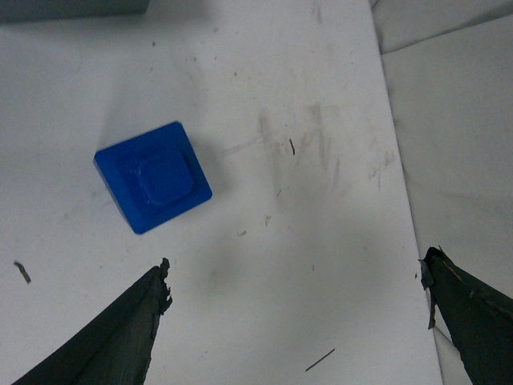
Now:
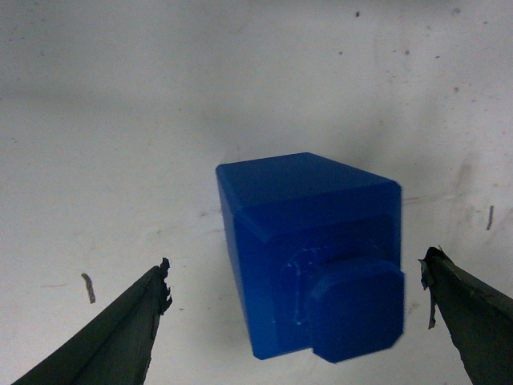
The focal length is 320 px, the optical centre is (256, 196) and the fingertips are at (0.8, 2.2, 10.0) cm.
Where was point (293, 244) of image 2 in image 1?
[128, 161]
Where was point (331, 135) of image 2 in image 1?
[164, 119]
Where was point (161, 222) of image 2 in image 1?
[64, 208]
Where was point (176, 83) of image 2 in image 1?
[46, 111]
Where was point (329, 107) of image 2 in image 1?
[156, 103]
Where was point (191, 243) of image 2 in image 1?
[92, 217]
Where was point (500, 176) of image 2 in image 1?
[286, 119]
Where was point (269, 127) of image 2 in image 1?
[121, 124]
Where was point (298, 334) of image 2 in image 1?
[151, 209]
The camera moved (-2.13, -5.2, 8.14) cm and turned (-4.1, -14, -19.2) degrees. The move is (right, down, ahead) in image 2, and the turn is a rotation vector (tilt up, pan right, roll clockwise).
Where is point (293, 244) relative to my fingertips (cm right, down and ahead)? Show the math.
In image 1: (128, 161)
Lens distortion: small
With the camera's turn undone = (128, 161) rotated by (4.1, 14, 19.2) degrees = (231, 115)
Parallax in y = 115 − 244 = -129 px
Pixels from centre = 115 − 196 = -81 px
Depth = (focal length × move down − pixels from centre × move ahead) / parallax = (320 × (-5.2) − (-81) × 8.14) / (-129) = (-1664 − (-659.34)) / (-129) = -1004.66 / (-129) = 7.8 cm
Right of the camera = (x − centre x) × depth / focal length = (293 − 256) × 7.8 / 320 = 0.9 cm
Down from the camera = (y − centre y) × depth / focal length = (244 − 196) × 7.8 / 320 = 1.2 cm
Offset = (right, down, depth) − fingertips = (0.9, 1.2, 7.8) − (0.8, 2.2, 10.0) = (0.1, -1.0, -2.2) cm
Between the fingers? no
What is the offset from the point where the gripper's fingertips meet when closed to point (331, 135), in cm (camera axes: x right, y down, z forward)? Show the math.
In image 1: (164, 119)
Lens distortion: small
With the camera's turn undone = (164, 119) rotated by (4.1, 14, 19.2) degrees = (276, 84)
Parallax in x = 276 − 331 = -55 px
Pixels from centre = 276 − 256 = 20 px
Depth = (focal length × move right − pixels from centre × move ahead) / parallax = (320 × (-2.13) − 20 × 8.14) / (-55) = (-681.6 − 162.8) / (-55) = -844.4 / (-55) = 15.4 cm
Right of the camera = (x − centre x) × depth / focal length = (331 − 256) × 15.4 / 320 = 3.6 cm
Down from the camera = (y − centre y) × depth / focal length = (135 − 196) × 15.4 / 320 = -2.9 cm
Offset = (right, down, depth) − fingertips = (3.6, -2.9, 15.4) − (0.8, 2.2, 10.0) = (2.8, -5.1, 5.4) cm
Between the fingers? no
